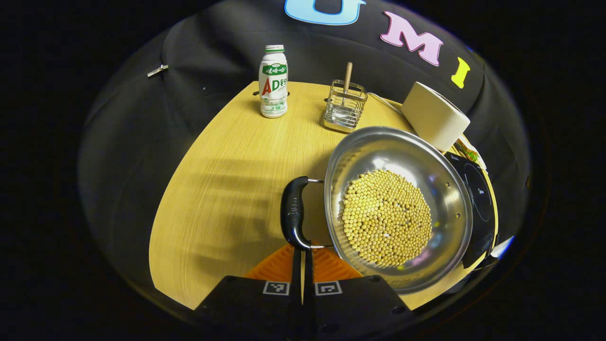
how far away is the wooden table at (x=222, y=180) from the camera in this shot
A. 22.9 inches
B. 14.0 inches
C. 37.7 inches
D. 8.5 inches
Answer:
D. 8.5 inches
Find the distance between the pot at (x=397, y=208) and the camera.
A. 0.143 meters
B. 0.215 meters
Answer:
B. 0.215 meters
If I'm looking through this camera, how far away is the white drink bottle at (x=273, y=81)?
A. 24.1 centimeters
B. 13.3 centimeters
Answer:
A. 24.1 centimeters
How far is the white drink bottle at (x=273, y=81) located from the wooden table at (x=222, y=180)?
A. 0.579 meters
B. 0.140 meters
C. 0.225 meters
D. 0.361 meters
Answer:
C. 0.225 meters
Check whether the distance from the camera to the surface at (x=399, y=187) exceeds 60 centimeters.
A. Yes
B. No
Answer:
B. No
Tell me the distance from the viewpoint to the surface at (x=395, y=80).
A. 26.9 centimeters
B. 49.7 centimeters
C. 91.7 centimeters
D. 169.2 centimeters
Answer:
B. 49.7 centimeters
